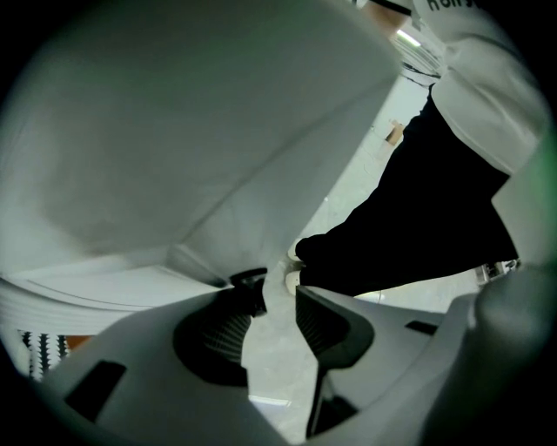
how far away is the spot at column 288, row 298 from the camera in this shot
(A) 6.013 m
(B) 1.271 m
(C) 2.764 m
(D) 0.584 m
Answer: D
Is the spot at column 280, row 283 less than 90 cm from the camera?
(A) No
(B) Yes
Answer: B
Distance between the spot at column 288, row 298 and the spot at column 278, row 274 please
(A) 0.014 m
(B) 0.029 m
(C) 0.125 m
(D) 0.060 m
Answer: C
